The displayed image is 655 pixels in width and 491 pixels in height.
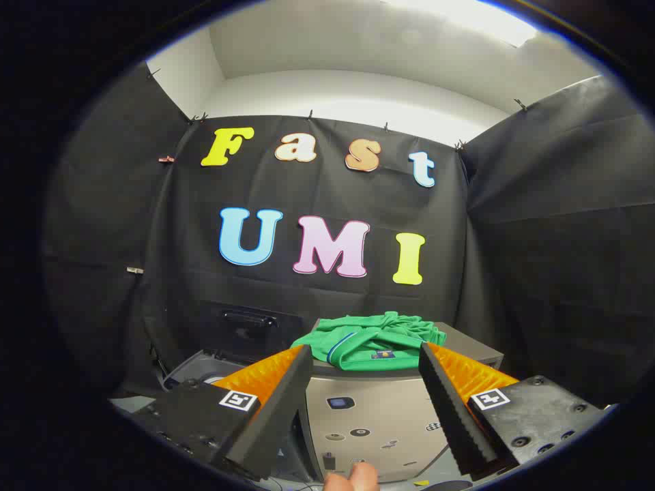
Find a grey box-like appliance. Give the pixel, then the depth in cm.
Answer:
(377, 416), 28.3 cm

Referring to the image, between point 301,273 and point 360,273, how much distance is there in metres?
0.282

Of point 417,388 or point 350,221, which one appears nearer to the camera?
point 417,388

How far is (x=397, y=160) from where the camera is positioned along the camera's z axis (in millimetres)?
1192

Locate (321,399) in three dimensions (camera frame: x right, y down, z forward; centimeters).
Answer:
(-2.7, 29.6, 29.3)

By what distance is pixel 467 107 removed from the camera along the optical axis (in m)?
1.360

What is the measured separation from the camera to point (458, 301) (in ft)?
3.355

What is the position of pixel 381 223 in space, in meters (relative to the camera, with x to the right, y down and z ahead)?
(0.275, -0.133, 1.119)

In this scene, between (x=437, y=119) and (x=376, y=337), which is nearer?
(x=376, y=337)

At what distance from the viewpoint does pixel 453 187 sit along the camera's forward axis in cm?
115.1

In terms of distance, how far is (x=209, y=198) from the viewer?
3.433ft

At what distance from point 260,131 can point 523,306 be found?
1.720 m

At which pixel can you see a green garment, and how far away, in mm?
(370,341), 357 mm

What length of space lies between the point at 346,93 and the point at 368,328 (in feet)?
5.603

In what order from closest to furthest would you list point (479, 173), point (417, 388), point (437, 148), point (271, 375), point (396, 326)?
point (271, 375), point (417, 388), point (396, 326), point (479, 173), point (437, 148)

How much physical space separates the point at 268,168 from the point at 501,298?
139.8cm

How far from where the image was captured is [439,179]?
117.8 cm

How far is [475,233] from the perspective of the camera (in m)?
1.029

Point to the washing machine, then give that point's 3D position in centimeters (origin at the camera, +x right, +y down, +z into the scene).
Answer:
(200, 372), at (-45.0, 45.5, 52.6)

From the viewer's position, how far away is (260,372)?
104 mm
